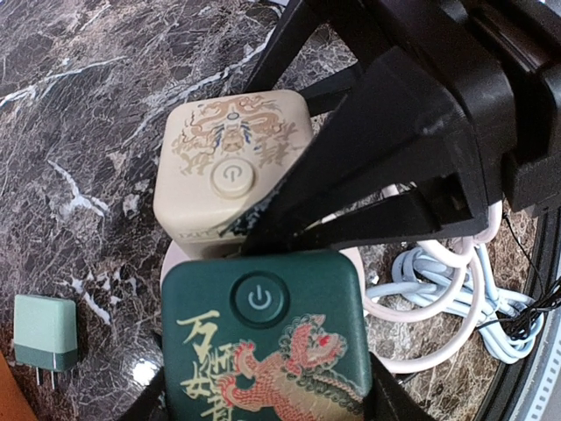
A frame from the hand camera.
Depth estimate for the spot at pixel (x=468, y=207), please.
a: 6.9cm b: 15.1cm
a
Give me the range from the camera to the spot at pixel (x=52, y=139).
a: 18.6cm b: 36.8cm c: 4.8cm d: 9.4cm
a
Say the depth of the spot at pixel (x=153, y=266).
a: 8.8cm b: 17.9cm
b
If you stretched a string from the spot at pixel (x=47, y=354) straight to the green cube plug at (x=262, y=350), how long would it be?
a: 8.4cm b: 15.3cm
b
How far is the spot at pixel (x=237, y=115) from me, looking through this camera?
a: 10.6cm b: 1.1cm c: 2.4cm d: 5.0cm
a
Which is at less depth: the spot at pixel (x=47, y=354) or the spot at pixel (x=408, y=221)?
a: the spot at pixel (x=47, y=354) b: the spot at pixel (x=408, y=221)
b
